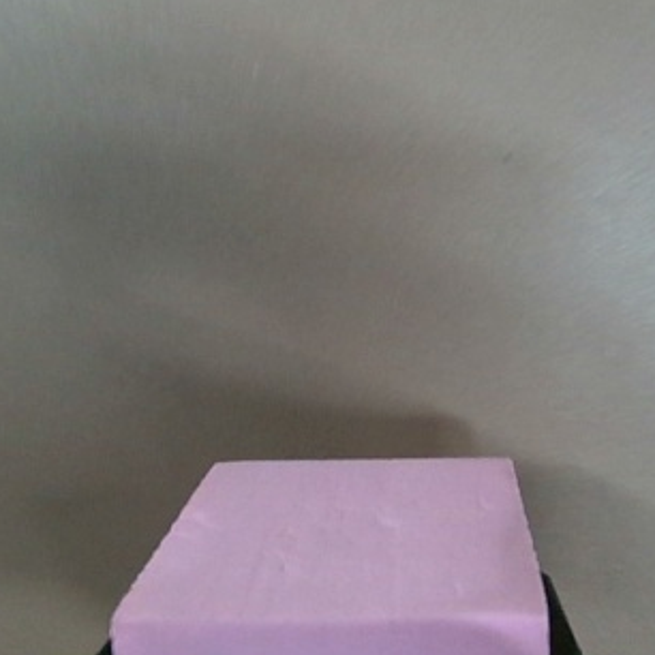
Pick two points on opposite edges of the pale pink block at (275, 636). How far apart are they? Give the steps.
Physical span ≈ 5.8 cm
Edge pixels: (112, 636), (546, 636)
Span in pixels = 546 - 112 = 434 px
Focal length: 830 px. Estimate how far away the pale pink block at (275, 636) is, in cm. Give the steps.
Distance from the camera = focal length * physical span / span in pixels = 830 * 5.8 / 434 = 11.1 cm
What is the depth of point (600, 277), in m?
0.188
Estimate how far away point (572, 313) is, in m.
0.190
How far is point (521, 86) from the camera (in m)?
0.184
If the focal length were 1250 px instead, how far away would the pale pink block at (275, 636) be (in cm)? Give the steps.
Distance from the camera = focal length * physical span / span in pixels = 1250 * 5.8 / 434 = 16.7 cm
